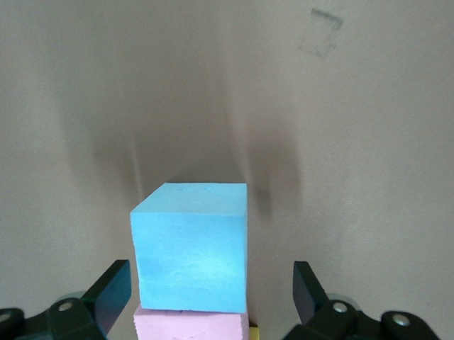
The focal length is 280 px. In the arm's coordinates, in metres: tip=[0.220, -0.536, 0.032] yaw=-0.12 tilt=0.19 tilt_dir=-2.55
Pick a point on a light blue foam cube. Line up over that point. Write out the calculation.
Light blue foam cube: pixel (191, 255)
Going straight down, the gripper lands at: (211, 276)
Error right in the image ≈ -0.007 m
Error up in the image ≈ 0.022 m
Image right, in the arm's axes = (cos(yaw), sin(yaw)) = (cos(-0.12), sin(-0.12)) = (0.993, -0.120)
Image up, in the arm's axes = (-sin(yaw), cos(yaw)) = (0.120, 0.993)
Move = error right · image right + error up · image up = -0.007 · (0.993, -0.120) + 0.022 · (0.120, 0.993) = (-0.004, 0.023) m
Target = tip + move = (0.220, -0.536) + (-0.004, 0.023) = (0.216, -0.513) m
Distance to move = √((-0.004)² + 0.023²) = 0.023 m
Lined up before moving (within 0.02 m)? 0.023 ≥ 0.02, so no
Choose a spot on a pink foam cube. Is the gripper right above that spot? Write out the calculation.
Pink foam cube: pixel (191, 328)
Going straight down, the gripper lands at: (211, 276)
Error right in the image ≈ -0.009 m
Error up in the image ≈ -0.024 m
Image right, in the arm's axes = (cos(yaw), sin(yaw)) = (cos(-0.12), sin(-0.12)) = (0.993, -0.120)
Image up, in the arm's axes = (-sin(yaw), cos(yaw)) = (0.120, 0.993)
Move = error right · image right + error up · image up = -0.009 · (0.993, -0.120) + (-0.024) · (0.120, 0.993) = (-0.012, -0.023) m
Target = tip + move = (0.220, -0.536) + (-0.012, -0.023) = (0.208, -0.559) m
Distance to move = √((-0.012)² + (-0.023)²) = 0.026 m
Lined up (within 0.02 m)? 0.026 ≥ 0.02, so no
